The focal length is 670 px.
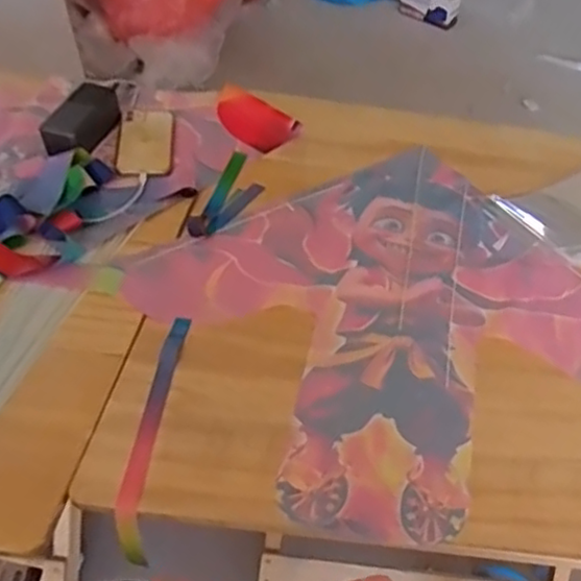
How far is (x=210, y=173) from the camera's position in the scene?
1000mm

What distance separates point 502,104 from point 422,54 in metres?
0.361

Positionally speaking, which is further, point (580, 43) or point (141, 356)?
point (580, 43)

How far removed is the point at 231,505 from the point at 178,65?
172.0cm

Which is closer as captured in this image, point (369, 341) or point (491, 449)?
point (491, 449)

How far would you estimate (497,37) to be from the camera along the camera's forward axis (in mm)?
2287

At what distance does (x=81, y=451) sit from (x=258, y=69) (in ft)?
5.435

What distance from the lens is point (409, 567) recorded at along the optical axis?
1063 millimetres

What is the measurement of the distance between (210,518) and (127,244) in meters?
0.397

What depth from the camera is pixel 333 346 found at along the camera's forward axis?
2.566 feet

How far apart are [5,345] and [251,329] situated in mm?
264

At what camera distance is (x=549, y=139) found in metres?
1.066

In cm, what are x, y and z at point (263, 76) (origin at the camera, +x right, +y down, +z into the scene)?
(-5.9, -63.0, 211.1)

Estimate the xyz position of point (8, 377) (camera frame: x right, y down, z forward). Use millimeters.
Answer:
(-289, 96, 761)

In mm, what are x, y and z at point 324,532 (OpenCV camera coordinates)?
(36, 233, 625)

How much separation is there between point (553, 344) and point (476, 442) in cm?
17.9

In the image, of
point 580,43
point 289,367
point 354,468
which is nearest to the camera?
point 354,468

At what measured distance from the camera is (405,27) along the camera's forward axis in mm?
2368

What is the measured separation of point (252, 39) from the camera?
2.205 meters

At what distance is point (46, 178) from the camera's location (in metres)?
0.962

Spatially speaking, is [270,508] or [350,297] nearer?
[270,508]

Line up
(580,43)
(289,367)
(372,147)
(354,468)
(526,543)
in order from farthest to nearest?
(580,43), (372,147), (289,367), (354,468), (526,543)

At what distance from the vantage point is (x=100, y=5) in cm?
206.9
